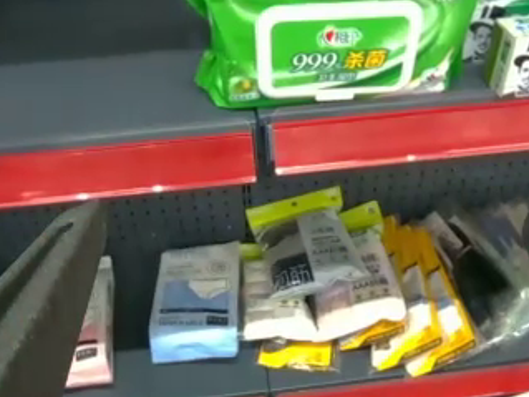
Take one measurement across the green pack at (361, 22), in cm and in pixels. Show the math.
Actual size ≈ 17.7 cm
Edge pixels: (211, 28), (468, 19)
Size in the image = √((468 - 211)² + (28 - 19)²) = 257 px
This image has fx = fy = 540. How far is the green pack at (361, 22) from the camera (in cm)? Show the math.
Distance = focal length · actual size / size in the image = 540 · 17.7 / 257 = 37.2 cm
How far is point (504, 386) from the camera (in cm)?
71.9
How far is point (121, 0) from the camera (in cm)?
60.2
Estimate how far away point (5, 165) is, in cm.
39.6
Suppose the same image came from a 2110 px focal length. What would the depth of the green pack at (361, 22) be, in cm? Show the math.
Distance = focal length · actual size / size in the image = 2110 · 17.7 / 257 = 145.3 cm
